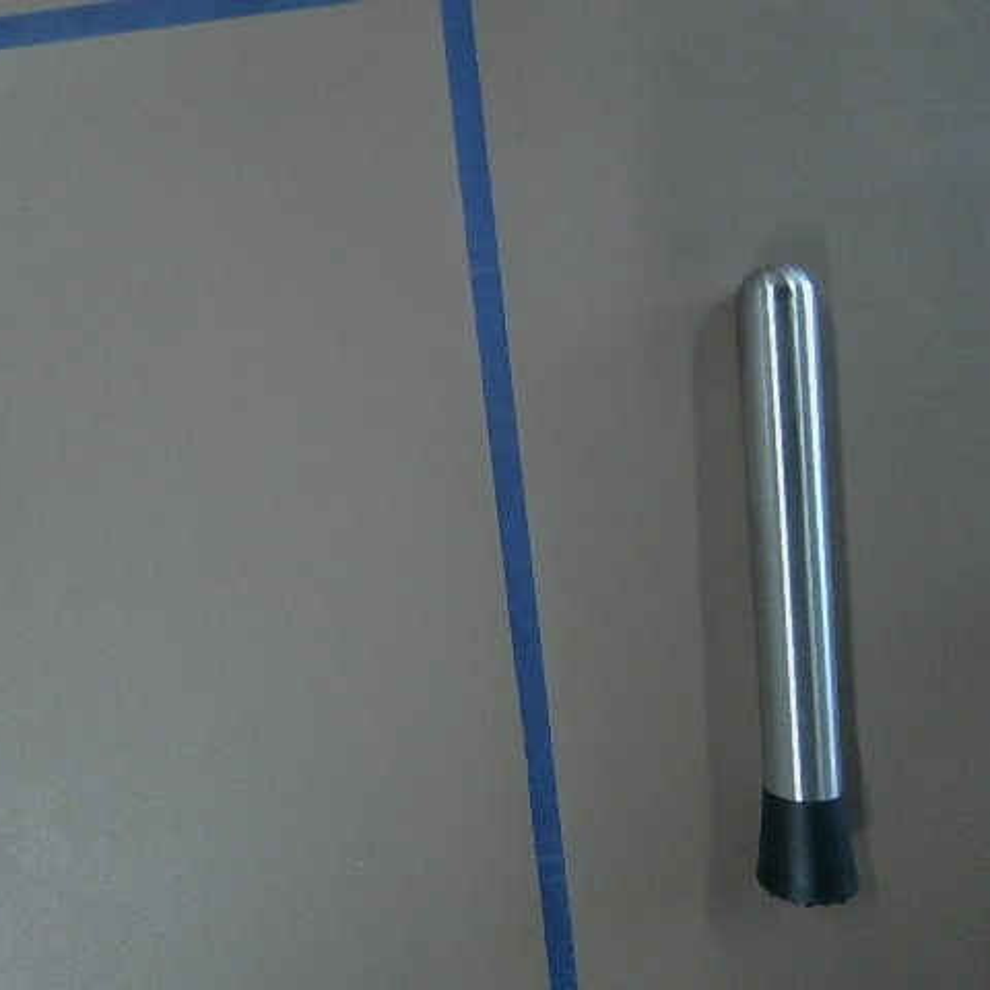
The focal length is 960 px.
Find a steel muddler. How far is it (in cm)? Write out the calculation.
Pixel: (799, 599)
Opposite edges: (786, 266), (808, 905)
Size in pixels = √((808 - 786)² + (905 - 266)²) = 639 px
Real size ≈ 21.0 cm
Depth = focal length × real size / size in pixels = 960 × 21.0 / 639 = 31.5 cm
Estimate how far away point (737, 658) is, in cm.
33.3
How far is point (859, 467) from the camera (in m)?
0.324
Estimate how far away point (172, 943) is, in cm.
34.7
